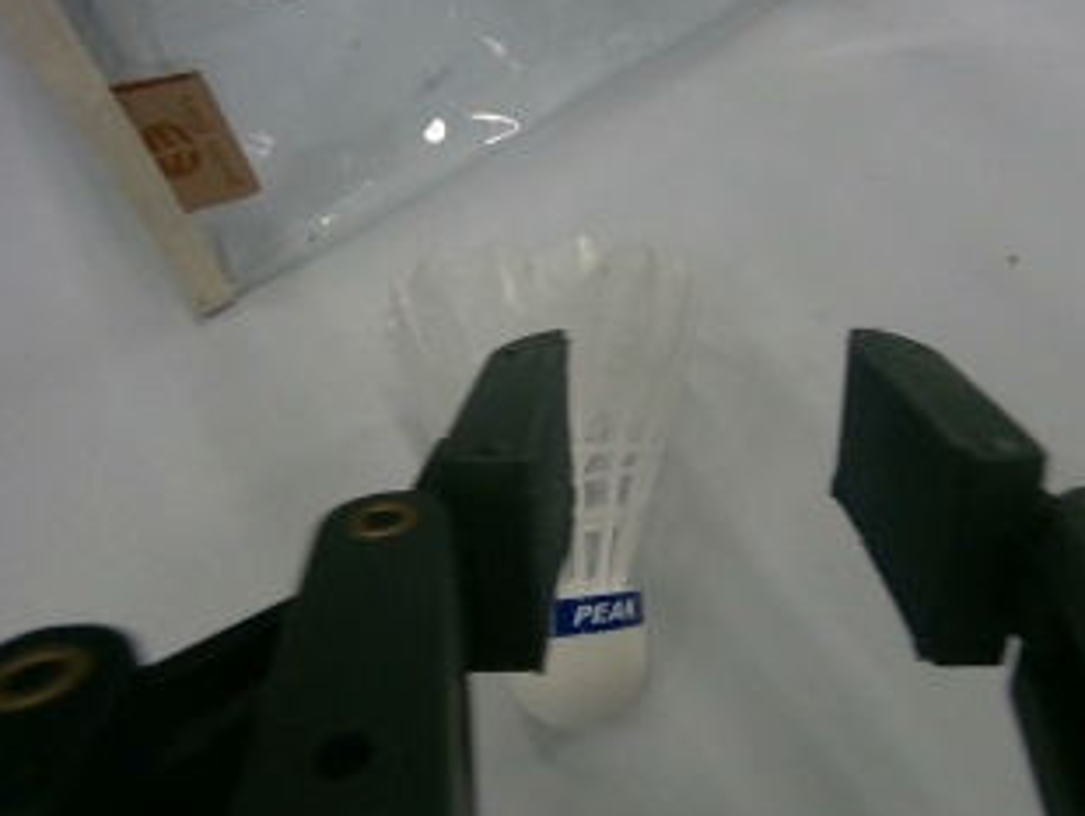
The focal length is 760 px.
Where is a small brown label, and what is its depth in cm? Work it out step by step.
Position in the image: (173, 106)
Edges: (154, 79), (228, 202)
Size in the image = √((228 - 154)² + (202 - 79)²) = 144 px
Physical size ≈ 3.0 cm
Depth = focal length · physical size / size in the image = 760 · 3.0 / 144 = 15.8 cm
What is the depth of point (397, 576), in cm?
6.5
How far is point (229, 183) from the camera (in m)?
0.18
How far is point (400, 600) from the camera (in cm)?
6.2
